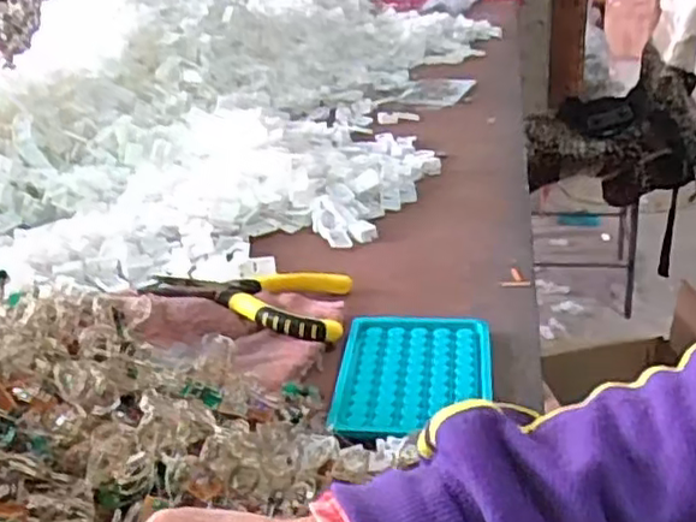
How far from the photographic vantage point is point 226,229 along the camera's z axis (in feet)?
2.397

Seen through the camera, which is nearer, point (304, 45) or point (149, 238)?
point (149, 238)

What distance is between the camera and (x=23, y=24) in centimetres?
148.2

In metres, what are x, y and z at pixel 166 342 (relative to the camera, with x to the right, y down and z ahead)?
(-0.126, 0.056, 0.540)

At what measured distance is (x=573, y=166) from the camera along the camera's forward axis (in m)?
1.817

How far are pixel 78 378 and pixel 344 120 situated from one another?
0.725m

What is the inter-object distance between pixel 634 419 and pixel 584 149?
5.152 feet

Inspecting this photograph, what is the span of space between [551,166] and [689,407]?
1.558 meters

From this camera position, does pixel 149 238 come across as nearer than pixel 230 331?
No

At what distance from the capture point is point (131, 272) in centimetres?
67.2

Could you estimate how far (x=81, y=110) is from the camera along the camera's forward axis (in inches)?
36.67

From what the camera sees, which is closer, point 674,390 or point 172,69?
point 674,390

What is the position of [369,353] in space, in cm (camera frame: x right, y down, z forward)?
(1.5, 6.5, 55.3)

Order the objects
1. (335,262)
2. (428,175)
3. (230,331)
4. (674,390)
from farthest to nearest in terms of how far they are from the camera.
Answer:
(428,175)
(335,262)
(230,331)
(674,390)

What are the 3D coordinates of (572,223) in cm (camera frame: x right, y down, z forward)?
(65.8, -11.1, 230.5)

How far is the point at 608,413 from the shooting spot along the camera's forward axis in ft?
1.003

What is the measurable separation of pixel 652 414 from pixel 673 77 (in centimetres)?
157.8

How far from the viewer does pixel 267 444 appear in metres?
0.416

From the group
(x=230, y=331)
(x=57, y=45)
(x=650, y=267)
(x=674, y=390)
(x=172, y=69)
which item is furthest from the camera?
(x=650, y=267)

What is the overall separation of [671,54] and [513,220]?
115.1cm

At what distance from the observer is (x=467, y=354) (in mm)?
542

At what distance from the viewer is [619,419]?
0.303 m

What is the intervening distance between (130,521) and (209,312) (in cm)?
22.2
